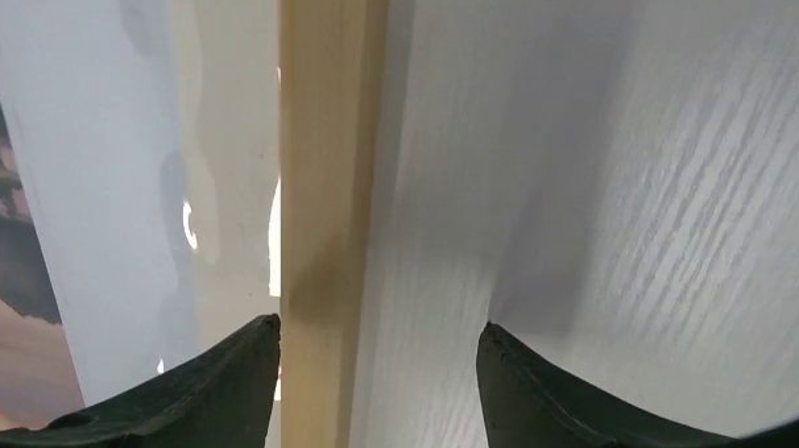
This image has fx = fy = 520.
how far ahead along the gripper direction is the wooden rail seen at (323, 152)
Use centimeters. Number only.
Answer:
2.8
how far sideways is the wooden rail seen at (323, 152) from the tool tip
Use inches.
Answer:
0.5 to the left
